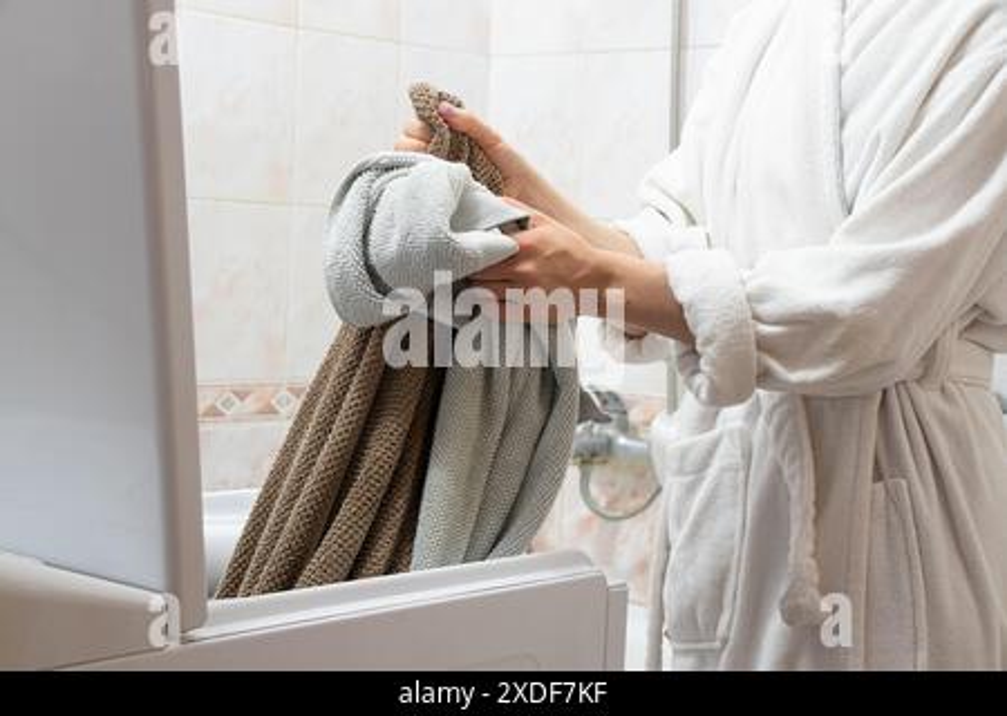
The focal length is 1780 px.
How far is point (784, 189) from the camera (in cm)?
204.1
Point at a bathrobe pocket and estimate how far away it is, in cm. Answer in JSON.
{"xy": [703, 535], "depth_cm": 211.9}
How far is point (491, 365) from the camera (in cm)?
169.5
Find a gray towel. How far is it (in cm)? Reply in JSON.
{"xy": [475, 401], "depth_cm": 167.9}
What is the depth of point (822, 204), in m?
1.997
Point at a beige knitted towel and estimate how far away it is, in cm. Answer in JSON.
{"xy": [352, 448], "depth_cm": 167.7}
